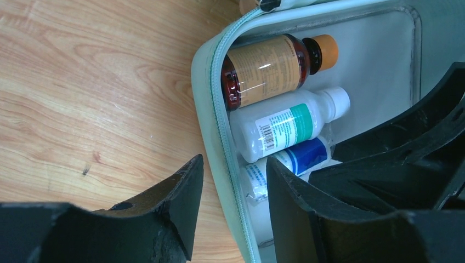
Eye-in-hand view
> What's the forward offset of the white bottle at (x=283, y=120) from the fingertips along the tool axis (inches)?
About 1.5 in
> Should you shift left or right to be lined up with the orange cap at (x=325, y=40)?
Right
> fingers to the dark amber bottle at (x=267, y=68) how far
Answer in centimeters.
About 6.8 cm
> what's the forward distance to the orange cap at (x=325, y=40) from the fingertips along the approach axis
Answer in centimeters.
About 9.3 cm
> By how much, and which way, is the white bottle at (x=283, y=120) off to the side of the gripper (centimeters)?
Right: 3.6 cm
